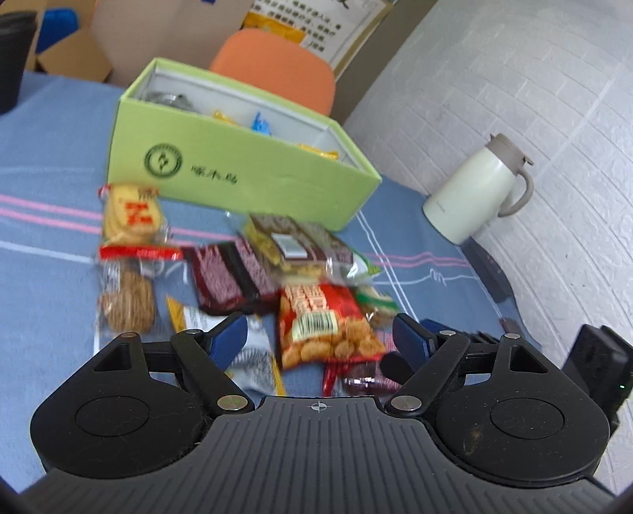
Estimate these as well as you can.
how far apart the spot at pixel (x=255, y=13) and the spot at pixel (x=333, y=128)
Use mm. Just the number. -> 740
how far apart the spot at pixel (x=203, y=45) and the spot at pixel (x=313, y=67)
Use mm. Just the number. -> 310
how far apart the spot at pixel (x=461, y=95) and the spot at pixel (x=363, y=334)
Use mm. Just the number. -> 822
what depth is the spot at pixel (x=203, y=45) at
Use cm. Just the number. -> 60
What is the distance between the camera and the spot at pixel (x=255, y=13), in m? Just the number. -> 0.74
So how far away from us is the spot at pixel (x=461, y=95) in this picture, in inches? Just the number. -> 28
